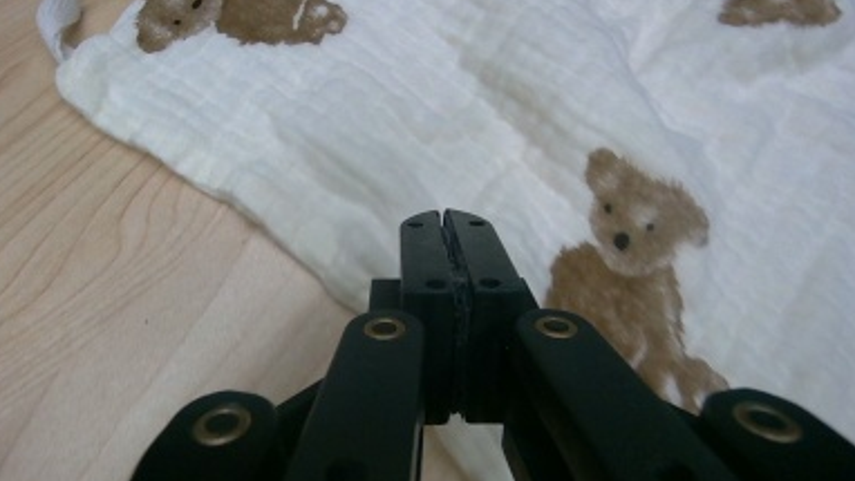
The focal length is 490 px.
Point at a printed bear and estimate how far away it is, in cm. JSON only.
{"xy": [269, 19], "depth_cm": 17.5}
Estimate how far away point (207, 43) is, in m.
0.169
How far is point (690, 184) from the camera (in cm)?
15.5
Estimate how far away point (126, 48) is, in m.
0.167
